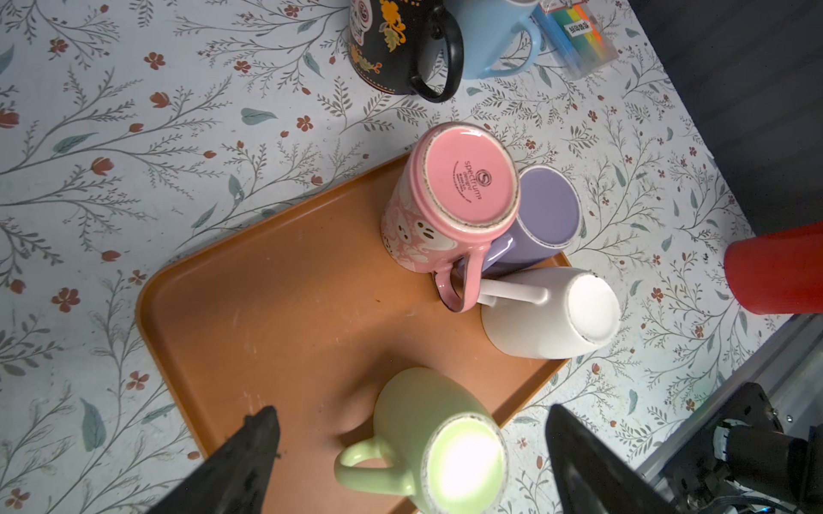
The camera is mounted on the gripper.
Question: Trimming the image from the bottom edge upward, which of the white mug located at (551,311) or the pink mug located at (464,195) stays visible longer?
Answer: The pink mug.

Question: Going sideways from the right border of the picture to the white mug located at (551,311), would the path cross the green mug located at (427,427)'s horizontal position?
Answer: No.

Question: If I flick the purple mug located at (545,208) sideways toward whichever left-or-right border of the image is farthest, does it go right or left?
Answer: Left.

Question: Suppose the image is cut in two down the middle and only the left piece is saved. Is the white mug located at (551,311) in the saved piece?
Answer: No.

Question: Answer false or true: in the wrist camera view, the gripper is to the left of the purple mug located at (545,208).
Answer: True.

